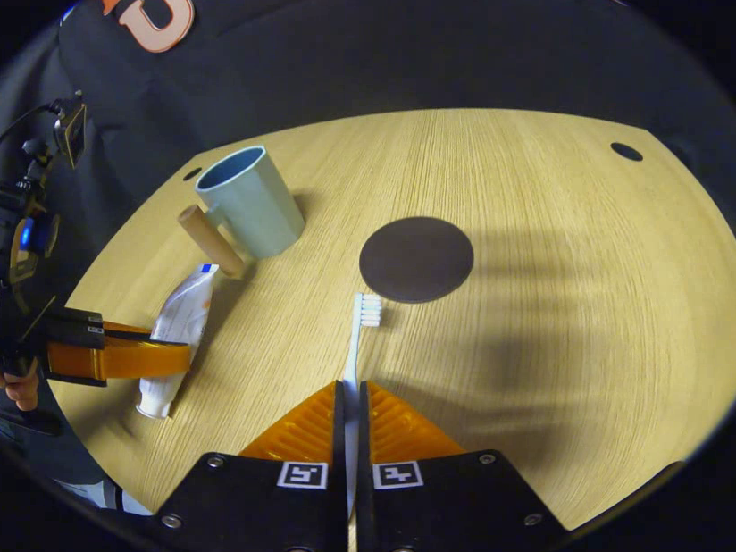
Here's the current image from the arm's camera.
Question: How wide should I open the fingers to get around the dark round coaster near (418, 250)? Roughly is fine.
Answer: Around 0.09 meters

Question: How far into the scene is the white toothpaste tube near (179, 324), counting from the camera? Roughly is fine.
Answer: Around 0.18 meters

Question: Say which is more distant from the camera: the pale blue cup near (243, 190) or the toothbrush near (366, 304).
Answer: The pale blue cup

Question: How far away from the viewer does the dark round coaster near (418, 250) sit? Roughly is fine.
Answer: Around 0.22 meters

